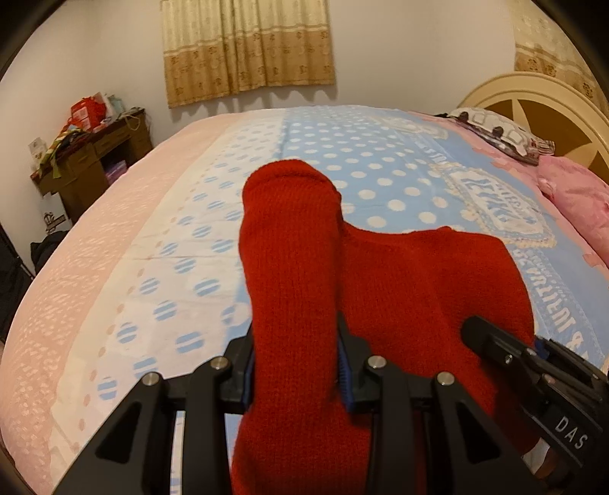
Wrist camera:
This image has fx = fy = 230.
Guess how far the red knit garment @ (400, 289) is from the lens. Measure in centimetres.
Depth: 12.4 centimetres.
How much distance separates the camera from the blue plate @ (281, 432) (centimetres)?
No blue plate in view, so I can't say.
Checking: how far is point (243, 350) from my camera right now (centimetres)?
It's roughly 8.5 centimetres from the lens.
